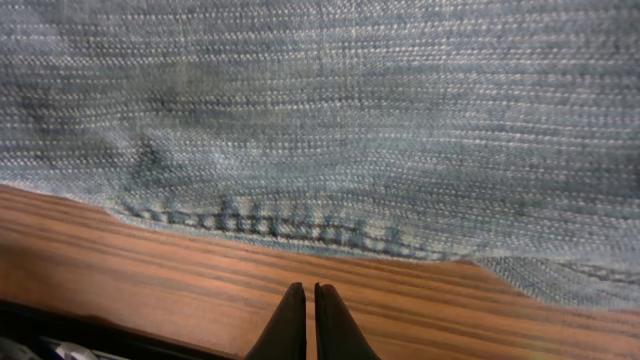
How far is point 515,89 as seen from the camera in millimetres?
104

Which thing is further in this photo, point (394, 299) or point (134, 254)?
point (134, 254)

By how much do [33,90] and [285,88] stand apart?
109 mm

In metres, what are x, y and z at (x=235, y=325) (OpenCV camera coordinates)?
(-0.050, 0.091, 0.200)

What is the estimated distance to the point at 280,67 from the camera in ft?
0.382

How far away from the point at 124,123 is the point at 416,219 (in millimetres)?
127

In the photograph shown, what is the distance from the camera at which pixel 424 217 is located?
131mm

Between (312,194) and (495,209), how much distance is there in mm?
71

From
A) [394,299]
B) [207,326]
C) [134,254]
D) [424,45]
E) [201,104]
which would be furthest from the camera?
[207,326]

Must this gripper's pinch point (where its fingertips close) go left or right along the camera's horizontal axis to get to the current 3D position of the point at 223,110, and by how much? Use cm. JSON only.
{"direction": "left", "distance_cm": 3.6}

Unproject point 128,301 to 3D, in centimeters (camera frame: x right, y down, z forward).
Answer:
(-12.8, 8.3, 21.8)

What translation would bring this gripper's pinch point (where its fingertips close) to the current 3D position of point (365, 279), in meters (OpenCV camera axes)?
(0.022, 0.010, 0.050)

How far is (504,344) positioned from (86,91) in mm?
215

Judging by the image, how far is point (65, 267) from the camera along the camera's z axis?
21.0 cm

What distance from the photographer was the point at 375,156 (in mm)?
126

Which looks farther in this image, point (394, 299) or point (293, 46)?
point (394, 299)

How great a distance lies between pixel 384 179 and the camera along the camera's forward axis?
12.9cm

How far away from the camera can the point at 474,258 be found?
128 mm

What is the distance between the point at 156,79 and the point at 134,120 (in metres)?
0.020

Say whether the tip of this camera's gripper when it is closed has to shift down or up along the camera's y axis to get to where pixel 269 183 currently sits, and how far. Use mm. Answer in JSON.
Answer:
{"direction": "up", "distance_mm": 33}

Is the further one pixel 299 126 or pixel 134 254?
pixel 134 254

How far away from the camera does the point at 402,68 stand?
4.35 inches

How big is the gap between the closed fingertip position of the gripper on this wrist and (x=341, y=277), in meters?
0.055

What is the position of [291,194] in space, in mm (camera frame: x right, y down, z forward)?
(-11, 7, 137)

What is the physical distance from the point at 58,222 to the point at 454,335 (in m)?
0.217

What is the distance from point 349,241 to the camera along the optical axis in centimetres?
13.3

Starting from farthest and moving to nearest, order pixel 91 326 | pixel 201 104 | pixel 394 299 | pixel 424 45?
pixel 91 326 > pixel 394 299 > pixel 201 104 > pixel 424 45
